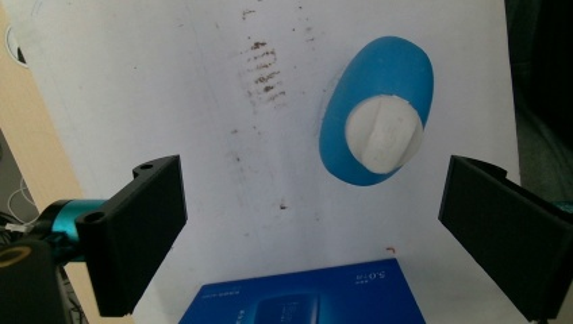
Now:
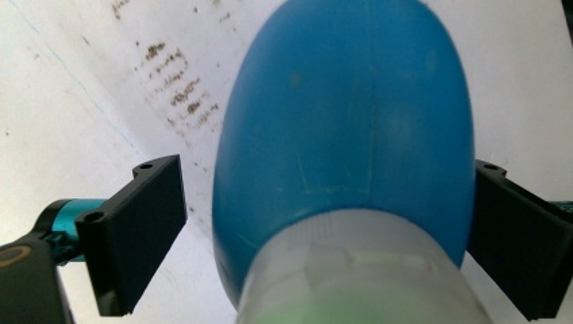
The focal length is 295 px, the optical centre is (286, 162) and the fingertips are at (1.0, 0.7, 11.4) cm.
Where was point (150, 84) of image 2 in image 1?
[246, 65]
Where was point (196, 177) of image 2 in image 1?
[250, 137]
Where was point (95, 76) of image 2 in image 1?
[212, 48]
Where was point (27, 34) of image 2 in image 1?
[182, 11]
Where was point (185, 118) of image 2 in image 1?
[260, 93]
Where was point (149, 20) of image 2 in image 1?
[262, 27]
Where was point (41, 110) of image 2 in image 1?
[166, 59]
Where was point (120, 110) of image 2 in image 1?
[219, 75]
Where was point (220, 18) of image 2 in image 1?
[307, 39]
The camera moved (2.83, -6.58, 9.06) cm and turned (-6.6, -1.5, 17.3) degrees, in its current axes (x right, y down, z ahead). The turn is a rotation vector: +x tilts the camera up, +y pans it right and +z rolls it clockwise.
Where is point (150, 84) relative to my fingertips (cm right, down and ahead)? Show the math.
Match in image 1: (246, 65)
Lens distortion: small
Without the rotation = (246, 65) rotated by (6.6, 1.5, -17.3) degrees = (219, 43)
Parallax in x = 219 - 150 = 69 px
Pixels from centre = 219 - 286 = -67 px
Depth = (focal length × move right - pixels from centre × move ahead) / parallax = (295 × 2.83 - (-67) × 9.06) / 69 = (834.85 - (-607.02)) / 69 = 1441.87 / 69 = 20.9 cm
Right of the camera = (x - centre x) × depth / focal length = (150 - 286) × 20.9 / 295 = -9.6 cm
Down from the camera = (y - centre y) × depth / focal length = (84 - 162) × 20.9 / 295 = -5.5 cm
Offset = (right, down, depth) - fingertips = (-9.6, -5.5, 20.9) - (1.0, 0.7, 11.4) = (-10.6, -6.2, 9.5) cm
Between the fingers? no
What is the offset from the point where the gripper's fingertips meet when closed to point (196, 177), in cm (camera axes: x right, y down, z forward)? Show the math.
Match in image 1: (250, 137)
Lens distortion: small
Without the rotation = (250, 137) rotated by (6.6, 1.5, -17.3) degrees = (246, 114)
Parallax in y = 114 - 177 = -63 px
Pixels from centre = 114 - 162 = -48 px
Depth = (focal length × move down - pixels from centre × move ahead) / parallax = (295 × (-6.58) - (-48) × 9.06) / (-63) = (-1941.1 - (-434.88)) / (-63) = -1506.22 / (-63) = 23.9 cm
Right of the camera = (x - centre x) × depth / focal length = (196 - 286) × 23.9 / 295 = -7.3 cm
Down from the camera = (y - centre y) × depth / focal length = (177 - 162) × 23.9 / 295 = 1.2 cm
Offset = (right, down, depth) - fingertips = (-7.3, 1.2, 23.9) - (1.0, 0.7, 11.4) = (-8.3, 0.5, 12.5) cm
Between the fingers? no
